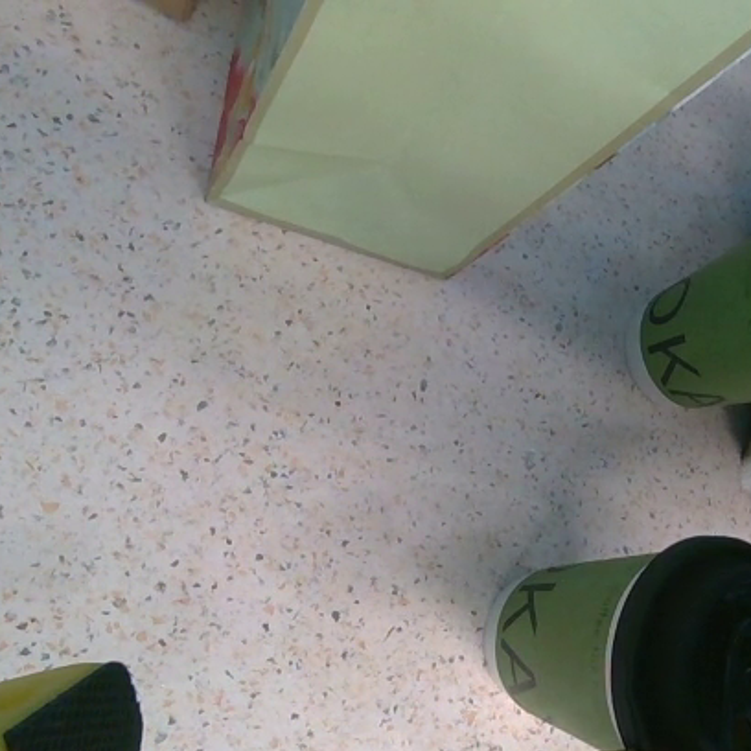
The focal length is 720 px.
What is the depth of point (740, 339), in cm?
30.8
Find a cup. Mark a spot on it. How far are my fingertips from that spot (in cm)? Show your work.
Where the fingertips would meet: pixel (479, 704), depth ≈ 9.3 cm
Cup: pixel (704, 348), depth ≈ 32.9 cm
Ahead = object depth - fingertip depth = 32.9 - 9.3 = 23.6 cm
Right of the fingertips ≈ 10.7 cm
Down from the fingertips ≈ -7.6 cm
Distance = √(ahead² + right² + down²) = √(23.6² + 10.7² + (-7.6)²) = 27.0 cm
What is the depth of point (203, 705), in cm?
25.6
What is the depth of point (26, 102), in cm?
25.4
